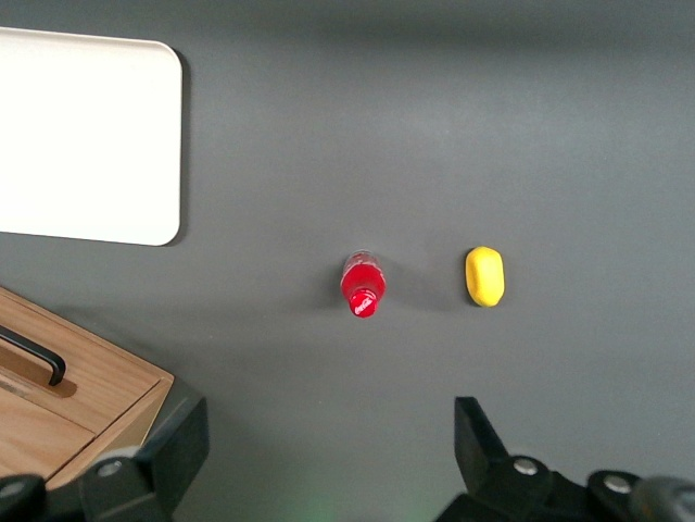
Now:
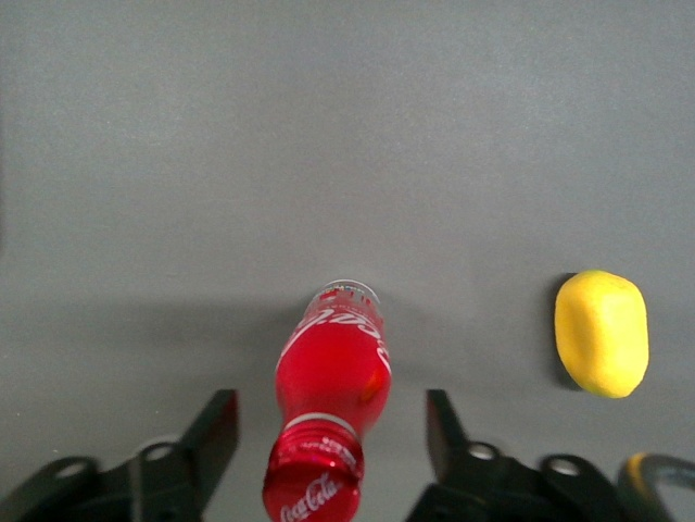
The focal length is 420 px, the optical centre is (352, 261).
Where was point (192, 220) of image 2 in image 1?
[288, 218]
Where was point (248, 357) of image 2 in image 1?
[313, 287]
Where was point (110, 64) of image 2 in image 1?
[251, 142]
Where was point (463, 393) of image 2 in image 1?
[420, 306]
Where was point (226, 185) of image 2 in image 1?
[306, 202]
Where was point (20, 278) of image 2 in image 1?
[201, 246]
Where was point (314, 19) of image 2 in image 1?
[351, 123]
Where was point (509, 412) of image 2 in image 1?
[443, 316]
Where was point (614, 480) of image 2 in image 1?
[495, 352]
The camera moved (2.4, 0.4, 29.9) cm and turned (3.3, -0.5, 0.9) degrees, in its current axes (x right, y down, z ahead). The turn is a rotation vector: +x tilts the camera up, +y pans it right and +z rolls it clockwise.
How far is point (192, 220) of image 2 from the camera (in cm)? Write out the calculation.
In image 1: (288, 218)
Lens distortion: small
Without the rotation = (288, 218) rotated by (-3.3, 0.5, -0.9) degrees = (292, 243)
Shift in x = 292 - 192 = 100 px
Pixels from centre = 292 - 352 = -60 px
Depth = (focal length * move right - pixels from centre * move ahead) / shift = (420 * 2.4 - (-60) * 29.9) / 100 = (1008 - (-1794)) / 100 = 2802 / 100 = 28.0 cm
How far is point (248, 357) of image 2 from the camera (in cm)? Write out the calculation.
In image 1: (313, 287)
Lens distortion: small
Without the rotation = (313, 287) rotated by (-3.3, 0.5, -0.9) degrees = (317, 312)
Shift in x = 317 - 248 = 69 px
Pixels from centre = 317 - 352 = -35 px
Depth = (focal length * move right - pixels from centre * move ahead) / shift = (420 * 2.4 - (-35) * 29.9) / 69 = (1008 - (-1046.5)) / 69 = 2054.5 / 69 = 29.8 cm
